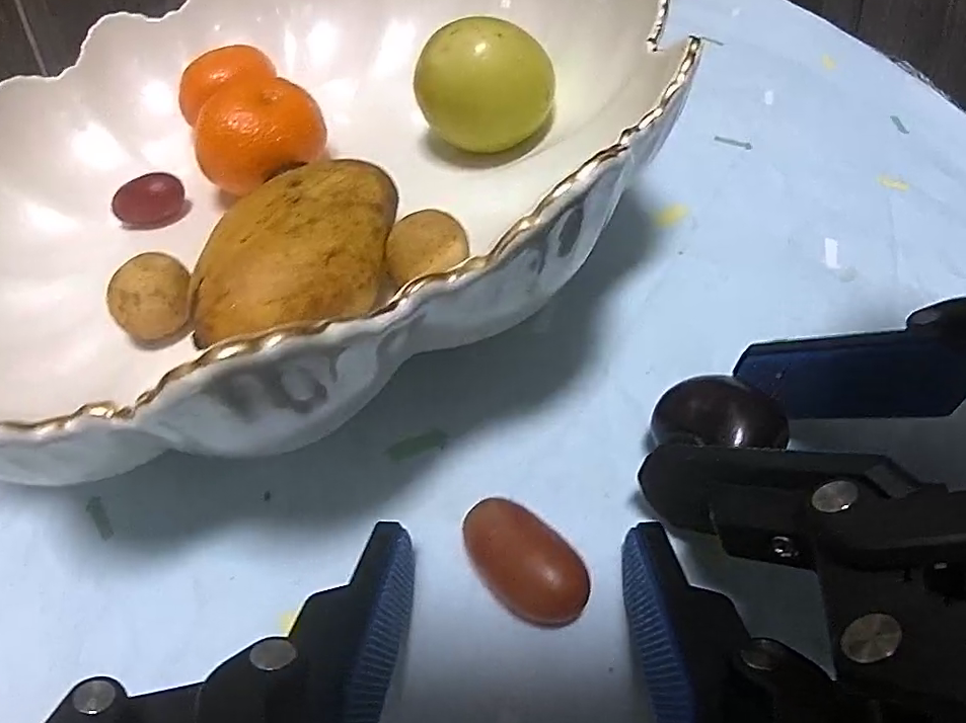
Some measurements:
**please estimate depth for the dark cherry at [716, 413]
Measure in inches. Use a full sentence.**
The dark cherry at [716, 413] lies at roughly 5 in from the camera.

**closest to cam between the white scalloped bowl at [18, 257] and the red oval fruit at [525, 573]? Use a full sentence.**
In this photo, of the white scalloped bowl at [18, 257] and the red oval fruit at [525, 573], the one closer to the camera is the red oval fruit.

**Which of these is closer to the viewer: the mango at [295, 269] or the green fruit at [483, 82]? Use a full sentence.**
Between the mango at [295, 269] and the green fruit at [483, 82], the one that comes first in depth is the mango.

